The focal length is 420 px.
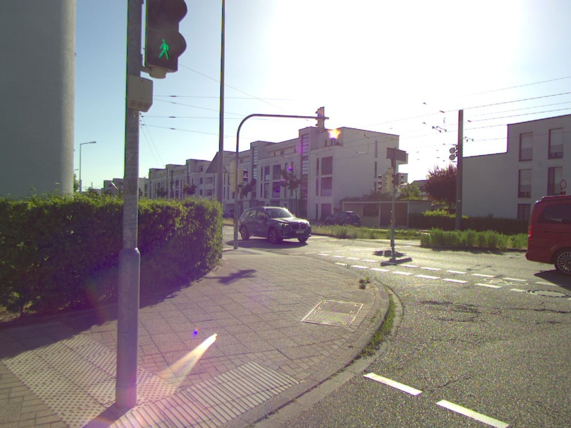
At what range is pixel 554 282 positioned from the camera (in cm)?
881

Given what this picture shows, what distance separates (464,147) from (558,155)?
261 inches

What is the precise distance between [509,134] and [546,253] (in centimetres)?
2985

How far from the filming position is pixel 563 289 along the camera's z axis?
8.23 m

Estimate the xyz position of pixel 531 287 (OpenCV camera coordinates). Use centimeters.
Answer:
(508, 138, 843)

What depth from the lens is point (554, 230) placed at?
10.4m

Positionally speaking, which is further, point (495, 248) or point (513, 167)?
point (513, 167)

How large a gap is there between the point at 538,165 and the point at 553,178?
5.18ft

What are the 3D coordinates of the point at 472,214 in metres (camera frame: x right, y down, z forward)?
(18.49, -0.01, 39.45)

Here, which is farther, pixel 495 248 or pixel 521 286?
pixel 495 248

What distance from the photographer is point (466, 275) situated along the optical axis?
957 centimetres

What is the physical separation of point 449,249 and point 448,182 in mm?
32344

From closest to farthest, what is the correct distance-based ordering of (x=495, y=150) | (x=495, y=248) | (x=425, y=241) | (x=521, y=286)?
(x=521, y=286)
(x=495, y=248)
(x=425, y=241)
(x=495, y=150)

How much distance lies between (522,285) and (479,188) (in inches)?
1316

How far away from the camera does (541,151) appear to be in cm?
3432

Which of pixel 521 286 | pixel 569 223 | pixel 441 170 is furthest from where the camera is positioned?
pixel 441 170

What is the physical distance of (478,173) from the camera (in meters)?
39.0

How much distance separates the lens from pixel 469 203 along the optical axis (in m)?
39.8

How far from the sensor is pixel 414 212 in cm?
4042

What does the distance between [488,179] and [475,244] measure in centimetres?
2514

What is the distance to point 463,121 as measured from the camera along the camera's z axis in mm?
35701

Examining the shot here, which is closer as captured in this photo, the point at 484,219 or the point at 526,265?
the point at 526,265

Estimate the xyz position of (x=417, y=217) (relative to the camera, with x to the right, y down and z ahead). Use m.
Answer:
(13.64, 0.33, 40.09)
